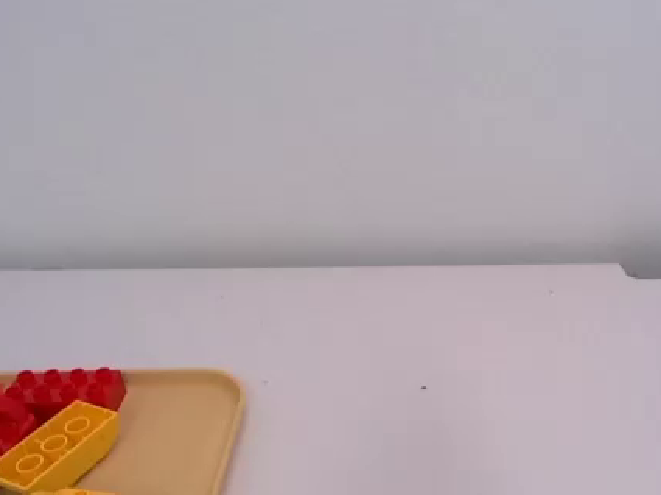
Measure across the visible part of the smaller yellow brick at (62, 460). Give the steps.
Physical span: about 3.6 cm
Edges: (39, 429), (77, 480)
Span in pixels = sqrt((77 - 39)^2 + (480 - 429)^2) = 64 px
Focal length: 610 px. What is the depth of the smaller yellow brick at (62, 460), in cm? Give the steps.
Distance = focal length * physical span / span in pixels = 610 * 3.6 / 64 = 34.3 cm
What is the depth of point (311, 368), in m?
0.431
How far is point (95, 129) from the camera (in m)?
0.507
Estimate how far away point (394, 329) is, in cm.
47.3
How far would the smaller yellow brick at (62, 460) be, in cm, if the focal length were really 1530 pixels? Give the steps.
Distance = focal length * physical span / span in pixels = 1530 * 3.6 / 64 = 86.1 cm
